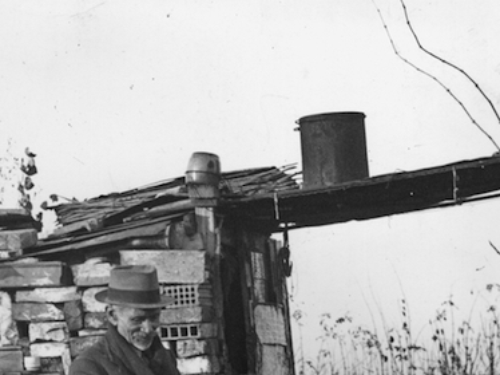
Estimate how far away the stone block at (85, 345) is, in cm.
862.5
